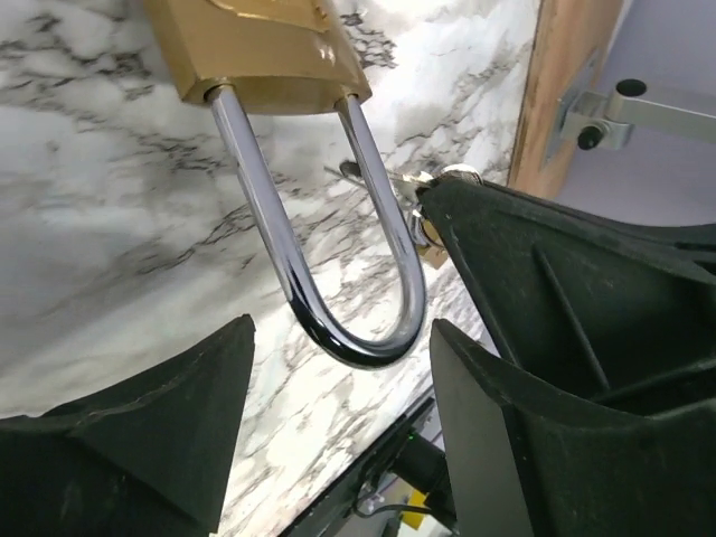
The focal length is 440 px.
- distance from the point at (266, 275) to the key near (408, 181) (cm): 8.9
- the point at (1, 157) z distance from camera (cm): 9.7
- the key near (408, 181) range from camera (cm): 13.4
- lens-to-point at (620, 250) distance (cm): 12.3
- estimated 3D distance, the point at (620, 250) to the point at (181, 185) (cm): 13.3
